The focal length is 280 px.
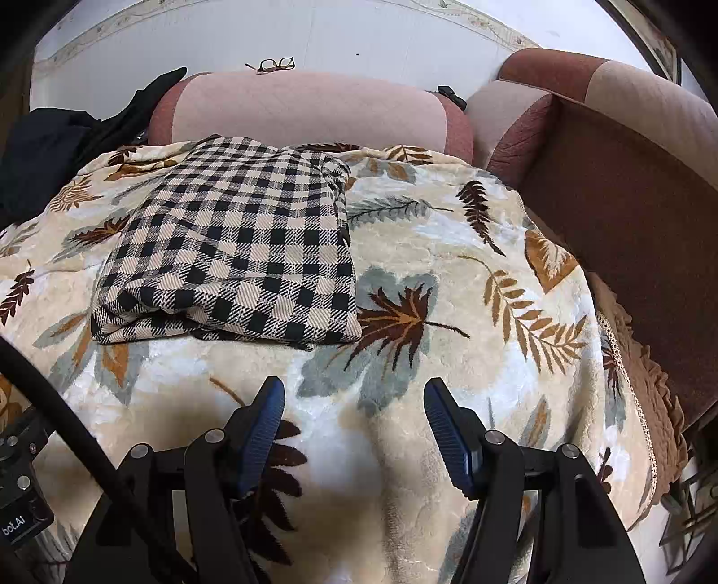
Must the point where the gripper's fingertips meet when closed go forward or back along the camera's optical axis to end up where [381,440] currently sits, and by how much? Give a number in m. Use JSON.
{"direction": "forward", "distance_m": 0.033}

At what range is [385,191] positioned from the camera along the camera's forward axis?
43.2 centimetres

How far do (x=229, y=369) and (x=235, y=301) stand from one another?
0.164 feet

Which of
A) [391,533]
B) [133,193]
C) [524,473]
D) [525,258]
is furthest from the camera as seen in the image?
[525,258]

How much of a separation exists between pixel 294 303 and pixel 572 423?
26.8 cm

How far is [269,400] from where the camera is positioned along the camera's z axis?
9.8 centimetres

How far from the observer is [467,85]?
0.643 meters

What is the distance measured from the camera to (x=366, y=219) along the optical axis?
362 millimetres

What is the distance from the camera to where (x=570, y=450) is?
60mm

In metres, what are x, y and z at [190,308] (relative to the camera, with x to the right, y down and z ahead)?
(-0.107, -0.001, 0.159)

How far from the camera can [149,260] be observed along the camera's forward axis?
0.545 feet

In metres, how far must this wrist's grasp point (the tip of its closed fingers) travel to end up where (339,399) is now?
0.055

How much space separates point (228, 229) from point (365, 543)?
251mm

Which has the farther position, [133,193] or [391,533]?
[133,193]

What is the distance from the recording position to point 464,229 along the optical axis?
1.287 feet

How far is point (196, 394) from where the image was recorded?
162 mm

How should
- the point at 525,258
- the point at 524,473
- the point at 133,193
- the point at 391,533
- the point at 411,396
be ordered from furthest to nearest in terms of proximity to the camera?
the point at 525,258
the point at 133,193
the point at 411,396
the point at 391,533
the point at 524,473

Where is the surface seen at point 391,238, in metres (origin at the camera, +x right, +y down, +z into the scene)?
(0.049, -0.090, 0.340)

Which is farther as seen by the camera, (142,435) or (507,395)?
(507,395)

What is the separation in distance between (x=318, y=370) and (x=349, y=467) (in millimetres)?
71

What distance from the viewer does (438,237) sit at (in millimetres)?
353

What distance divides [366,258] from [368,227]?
0.068m

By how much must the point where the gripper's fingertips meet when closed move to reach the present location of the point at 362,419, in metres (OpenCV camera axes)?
(0.005, 0.035, 0.042)

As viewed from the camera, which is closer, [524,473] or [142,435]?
[524,473]

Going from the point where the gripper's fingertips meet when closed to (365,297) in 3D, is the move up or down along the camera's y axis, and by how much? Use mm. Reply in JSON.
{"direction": "up", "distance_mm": 48}

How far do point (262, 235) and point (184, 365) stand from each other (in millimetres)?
123

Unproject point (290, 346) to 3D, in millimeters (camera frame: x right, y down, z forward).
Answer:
(-47, 27, 200)
